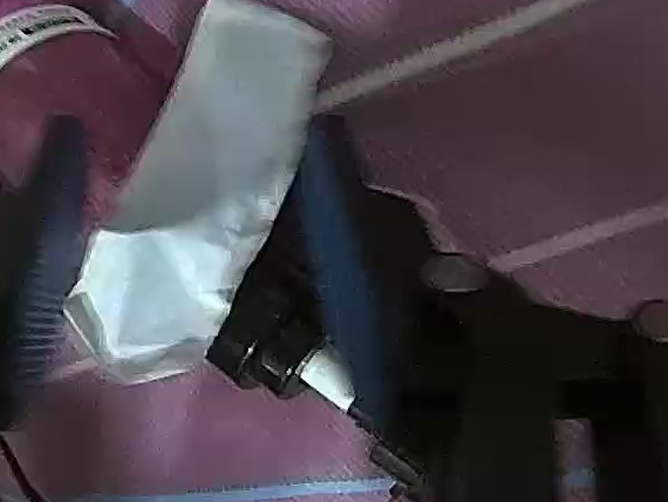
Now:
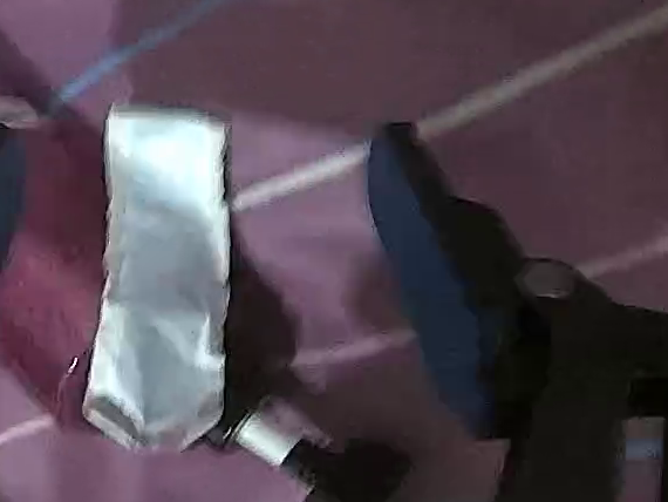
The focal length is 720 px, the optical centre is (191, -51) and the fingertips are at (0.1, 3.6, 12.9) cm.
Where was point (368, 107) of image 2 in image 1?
out of view
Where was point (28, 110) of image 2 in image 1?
[87, 18]
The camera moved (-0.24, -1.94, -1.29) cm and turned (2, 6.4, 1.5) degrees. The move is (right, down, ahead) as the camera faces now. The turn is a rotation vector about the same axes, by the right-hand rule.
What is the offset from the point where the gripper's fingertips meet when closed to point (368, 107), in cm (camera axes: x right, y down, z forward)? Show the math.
Match in image 1: out of view, so can't triangulate
Depth by eye ~ 13.7 cm
Right of the camera ~ 3.5 cm
Down from the camera ~ 3.1 cm
Offset = (right, down, depth) - fingertips = (3.5, 3.1, 13.7) - (0.1, 3.6, 12.9) = (3.4, -0.5, 0.8) cm
Between the fingers? maybe
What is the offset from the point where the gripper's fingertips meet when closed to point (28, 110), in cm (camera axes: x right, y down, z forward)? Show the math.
Match in image 1: (87, 18)
Lens distortion: too large to triangulate
Depth by eye ~ 17.9 cm
Right of the camera ~ -4.2 cm
Down from the camera ~ 4.2 cm
Offset = (right, down, depth) - fingertips = (-4.2, 4.2, 17.9) - (0.1, 3.6, 12.9) = (-4.3, 0.6, 5.0) cm
Between the fingers? no
